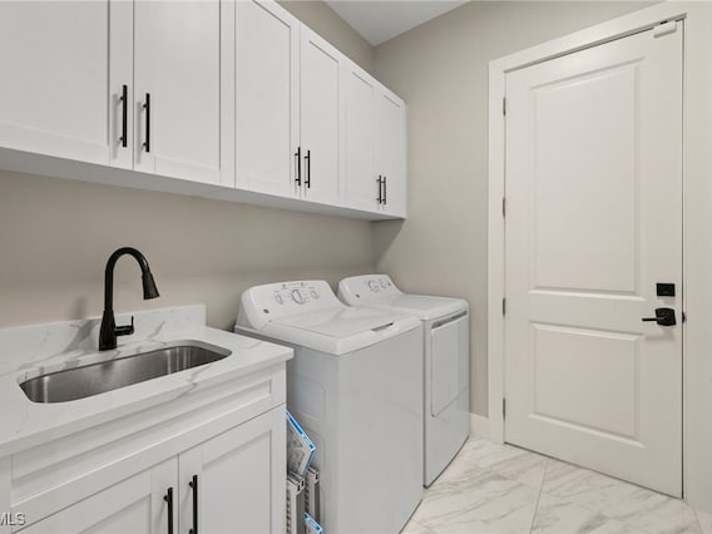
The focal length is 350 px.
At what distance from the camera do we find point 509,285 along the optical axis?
2.27 m

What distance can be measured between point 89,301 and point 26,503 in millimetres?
792

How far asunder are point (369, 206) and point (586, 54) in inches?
57.8

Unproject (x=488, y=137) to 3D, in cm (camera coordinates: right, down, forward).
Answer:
(86, -85, 232)

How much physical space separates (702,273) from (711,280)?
0.04 m

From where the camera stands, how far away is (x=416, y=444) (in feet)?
5.57

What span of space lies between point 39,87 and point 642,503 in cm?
293

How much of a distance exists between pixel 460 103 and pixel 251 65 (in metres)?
1.55

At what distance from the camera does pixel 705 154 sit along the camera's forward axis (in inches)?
67.9

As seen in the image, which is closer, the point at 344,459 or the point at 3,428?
the point at 3,428

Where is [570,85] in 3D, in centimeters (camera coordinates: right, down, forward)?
(123, -104, 206)

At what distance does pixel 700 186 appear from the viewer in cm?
174

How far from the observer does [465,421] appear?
7.58 ft

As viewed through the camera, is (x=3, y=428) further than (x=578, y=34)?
No

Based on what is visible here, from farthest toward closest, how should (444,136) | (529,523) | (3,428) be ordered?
(444,136) > (529,523) > (3,428)

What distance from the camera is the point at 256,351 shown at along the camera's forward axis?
1213 mm

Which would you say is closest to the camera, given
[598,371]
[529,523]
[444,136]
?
[529,523]

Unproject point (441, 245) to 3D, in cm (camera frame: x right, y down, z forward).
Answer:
(61, -16, 251)

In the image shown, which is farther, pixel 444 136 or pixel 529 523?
pixel 444 136

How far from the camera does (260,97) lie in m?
1.47

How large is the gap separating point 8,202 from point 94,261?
0.31m

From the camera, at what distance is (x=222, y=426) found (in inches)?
39.8

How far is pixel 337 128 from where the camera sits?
6.35 ft
